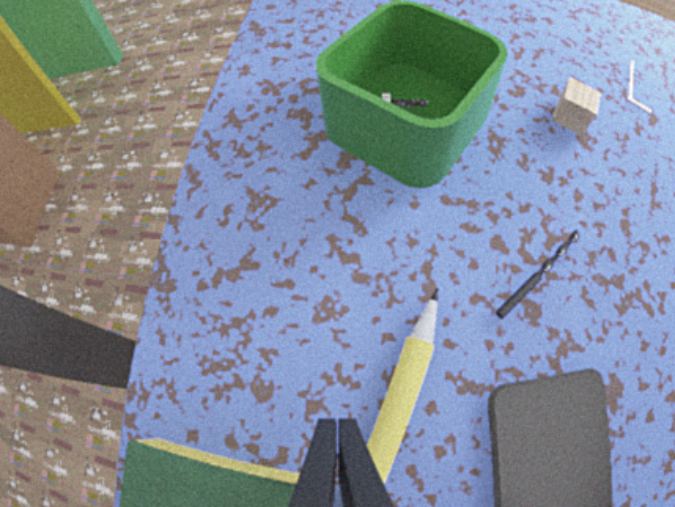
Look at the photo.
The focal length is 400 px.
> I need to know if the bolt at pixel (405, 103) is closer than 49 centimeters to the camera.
Yes.
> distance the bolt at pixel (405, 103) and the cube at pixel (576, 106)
Roughly 13.0 centimeters.
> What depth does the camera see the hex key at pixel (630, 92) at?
Roughly 27.4 centimeters.
